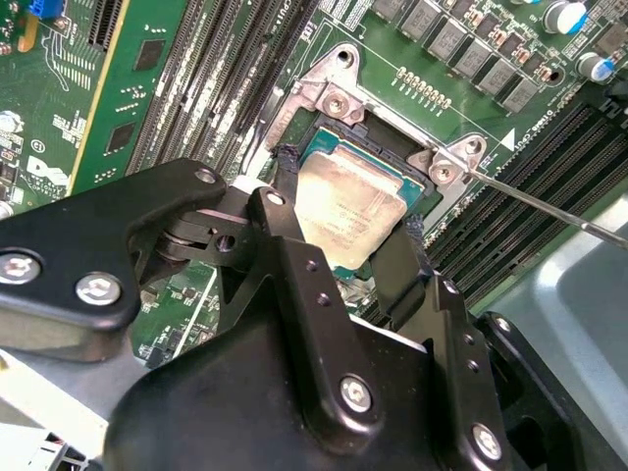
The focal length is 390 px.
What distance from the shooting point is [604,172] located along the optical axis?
142mm

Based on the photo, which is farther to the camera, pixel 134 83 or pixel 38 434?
pixel 38 434

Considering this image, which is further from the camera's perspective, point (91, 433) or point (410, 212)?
point (410, 212)

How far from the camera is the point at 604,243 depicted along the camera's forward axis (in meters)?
0.152

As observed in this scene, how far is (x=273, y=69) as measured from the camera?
12.7 cm

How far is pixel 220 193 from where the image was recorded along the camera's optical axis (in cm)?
10.5

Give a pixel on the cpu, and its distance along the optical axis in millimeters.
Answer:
[345,201], 143 millimeters

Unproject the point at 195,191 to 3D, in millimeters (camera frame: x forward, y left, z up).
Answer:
(97, 29, 10)

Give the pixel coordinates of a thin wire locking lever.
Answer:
(549,208)

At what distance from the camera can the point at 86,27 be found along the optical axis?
0.406ft

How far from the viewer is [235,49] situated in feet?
0.405

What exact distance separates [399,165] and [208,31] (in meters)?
0.078

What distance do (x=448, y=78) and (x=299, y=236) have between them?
76mm

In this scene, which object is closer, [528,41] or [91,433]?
[91,433]

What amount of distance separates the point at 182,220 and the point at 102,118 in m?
0.042

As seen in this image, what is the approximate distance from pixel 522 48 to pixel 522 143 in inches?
1.31

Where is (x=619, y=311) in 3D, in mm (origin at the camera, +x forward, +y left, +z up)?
(136, -108, -28)

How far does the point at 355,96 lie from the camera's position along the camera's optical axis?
12.8cm

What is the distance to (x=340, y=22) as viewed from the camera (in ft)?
0.392
